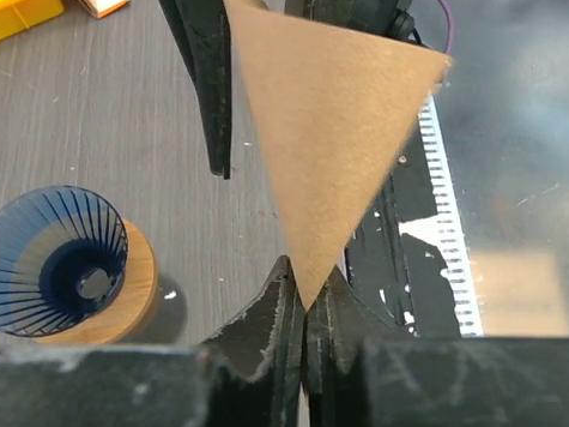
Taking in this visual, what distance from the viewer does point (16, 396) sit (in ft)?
0.10

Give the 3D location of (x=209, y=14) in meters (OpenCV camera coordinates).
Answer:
(-0.019, -0.050, 0.119)

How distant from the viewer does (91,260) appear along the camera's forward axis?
0.36 meters

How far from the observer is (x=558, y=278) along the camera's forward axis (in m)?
0.48

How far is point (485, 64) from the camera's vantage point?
0.58 metres

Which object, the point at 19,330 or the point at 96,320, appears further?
the point at 96,320

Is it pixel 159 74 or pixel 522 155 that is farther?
pixel 159 74

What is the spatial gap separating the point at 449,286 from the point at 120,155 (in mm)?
385

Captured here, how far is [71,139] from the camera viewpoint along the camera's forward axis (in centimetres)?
54.6

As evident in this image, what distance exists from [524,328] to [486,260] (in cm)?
7.6

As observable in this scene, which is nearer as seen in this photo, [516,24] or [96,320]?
[96,320]

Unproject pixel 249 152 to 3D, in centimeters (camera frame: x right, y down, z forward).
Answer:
(-3.9, -6.8, 53.7)

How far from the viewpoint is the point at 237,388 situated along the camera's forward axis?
1.49 inches

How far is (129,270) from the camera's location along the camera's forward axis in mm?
341

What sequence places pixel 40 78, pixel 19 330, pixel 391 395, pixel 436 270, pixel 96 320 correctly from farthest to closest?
pixel 40 78
pixel 436 270
pixel 96 320
pixel 19 330
pixel 391 395

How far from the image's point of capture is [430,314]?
46.5 cm

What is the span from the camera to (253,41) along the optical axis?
0.10 m

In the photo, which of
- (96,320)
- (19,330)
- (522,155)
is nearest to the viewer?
(19,330)

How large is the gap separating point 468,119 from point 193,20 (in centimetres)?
50.0

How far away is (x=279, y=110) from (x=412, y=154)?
45.6 cm

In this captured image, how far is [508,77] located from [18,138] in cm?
58.9

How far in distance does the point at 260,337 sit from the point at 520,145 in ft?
1.79

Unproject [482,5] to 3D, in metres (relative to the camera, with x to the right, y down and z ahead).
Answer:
(0.269, -0.283, 0.617)
